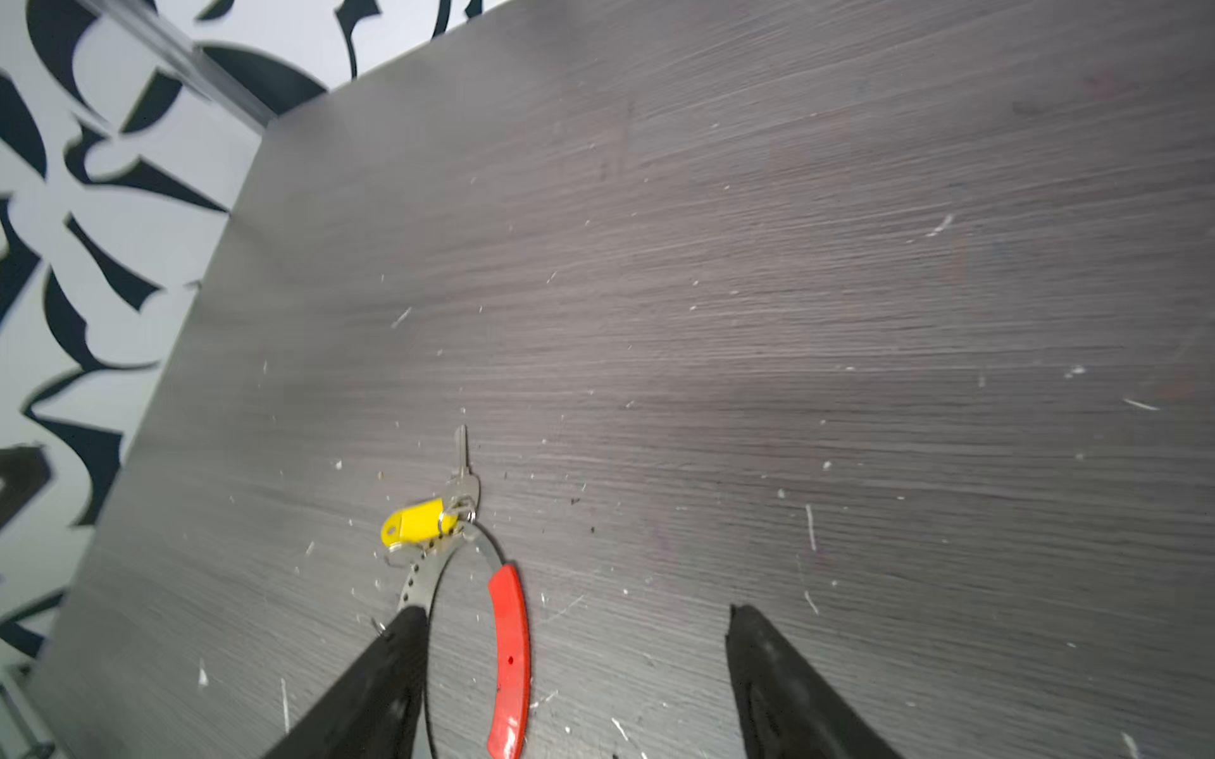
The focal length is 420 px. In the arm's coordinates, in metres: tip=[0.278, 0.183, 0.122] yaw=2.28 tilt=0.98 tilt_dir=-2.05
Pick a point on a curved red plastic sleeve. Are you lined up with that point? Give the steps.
Curved red plastic sleeve: pixel (510, 656)
Where the gripper would land if lowered straight down: (701, 605)
Error right in the image: about -0.095 m
Error up in the image: about -0.022 m
Image right, in the arm's axes = (cos(yaw), sin(yaw)) = (cos(2.28), sin(2.28)) = (-0.651, 0.759)
Image up, in the arm's axes = (-sin(yaw), cos(yaw)) = (-0.759, -0.651)
Move = error right * image right + error up * image up = -0.095 * (-0.651, 0.759) + (-0.022) * (-0.759, -0.651) = (0.079, -0.058) m
Goal = tip + move = (0.278, 0.183) + (0.079, -0.058) = (0.357, 0.125) m
Length of the move = sqrt(0.079^2 + (-0.058)^2) = 0.098 m
Lined up (within 0.02 m)? 0.098 >= 0.02, so no
